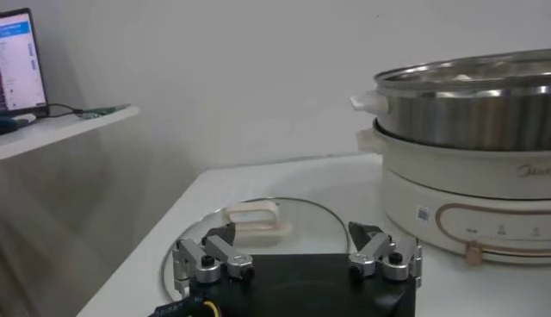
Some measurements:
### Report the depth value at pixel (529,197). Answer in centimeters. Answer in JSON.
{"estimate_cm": 28.7}

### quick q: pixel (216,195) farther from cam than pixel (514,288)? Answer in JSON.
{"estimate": true}

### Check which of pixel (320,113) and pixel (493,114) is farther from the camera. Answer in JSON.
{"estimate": "pixel (320,113)"}

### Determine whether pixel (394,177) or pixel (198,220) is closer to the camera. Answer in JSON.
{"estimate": "pixel (394,177)"}

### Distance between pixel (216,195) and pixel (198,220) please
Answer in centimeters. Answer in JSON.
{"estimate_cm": 9.7}

